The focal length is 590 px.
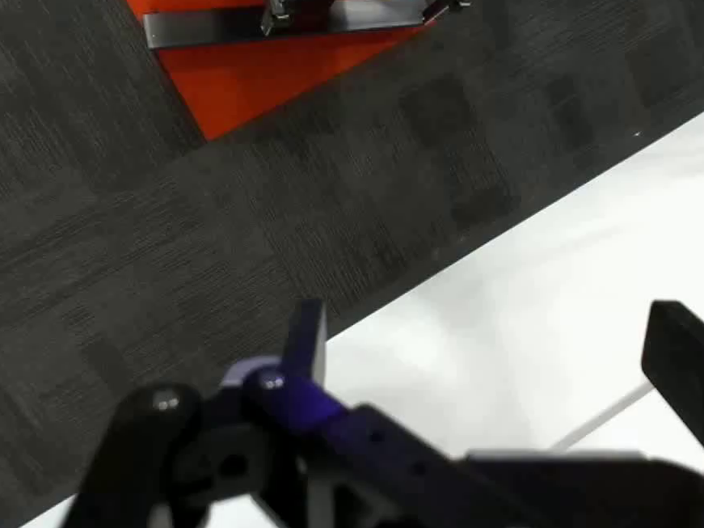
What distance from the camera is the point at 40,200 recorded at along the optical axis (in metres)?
1.27

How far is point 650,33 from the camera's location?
150.1cm

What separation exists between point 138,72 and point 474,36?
768 mm

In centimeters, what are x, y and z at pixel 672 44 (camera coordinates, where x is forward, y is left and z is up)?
(152.2, -84.0, 57.6)

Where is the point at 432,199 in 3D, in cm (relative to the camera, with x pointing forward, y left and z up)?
(143.9, -19.8, 15.8)

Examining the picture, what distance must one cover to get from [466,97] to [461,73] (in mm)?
58

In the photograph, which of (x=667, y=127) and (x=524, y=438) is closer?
(x=524, y=438)

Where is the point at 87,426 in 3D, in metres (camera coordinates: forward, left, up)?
(1.367, 0.597, -0.368)

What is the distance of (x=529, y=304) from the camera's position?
1.08m

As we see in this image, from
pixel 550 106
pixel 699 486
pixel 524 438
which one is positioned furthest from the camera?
pixel 550 106

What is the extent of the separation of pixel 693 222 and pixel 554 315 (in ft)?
1.03

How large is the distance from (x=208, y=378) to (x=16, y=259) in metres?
0.48

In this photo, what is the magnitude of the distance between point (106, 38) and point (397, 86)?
632 mm

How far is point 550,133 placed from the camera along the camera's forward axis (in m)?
1.48

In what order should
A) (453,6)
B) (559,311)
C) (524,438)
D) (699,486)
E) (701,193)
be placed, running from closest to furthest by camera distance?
(699,486) → (453,6) → (524,438) → (559,311) → (701,193)

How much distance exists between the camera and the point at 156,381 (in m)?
1.38

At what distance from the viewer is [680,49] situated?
1529 millimetres

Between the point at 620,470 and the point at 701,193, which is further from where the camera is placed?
the point at 701,193

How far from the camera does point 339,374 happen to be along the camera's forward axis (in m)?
1.23

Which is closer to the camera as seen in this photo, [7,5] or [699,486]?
[699,486]

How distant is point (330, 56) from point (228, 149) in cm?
31.4

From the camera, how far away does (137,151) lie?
4.222 ft

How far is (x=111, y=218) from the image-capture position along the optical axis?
129.9 centimetres
